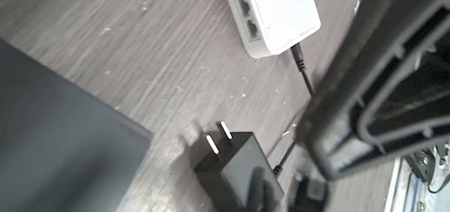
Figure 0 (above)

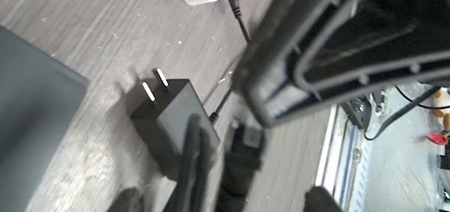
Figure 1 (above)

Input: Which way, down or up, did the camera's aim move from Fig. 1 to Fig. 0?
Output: Up.
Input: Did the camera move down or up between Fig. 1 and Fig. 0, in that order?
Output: Up.
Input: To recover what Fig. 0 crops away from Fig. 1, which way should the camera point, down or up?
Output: Down.
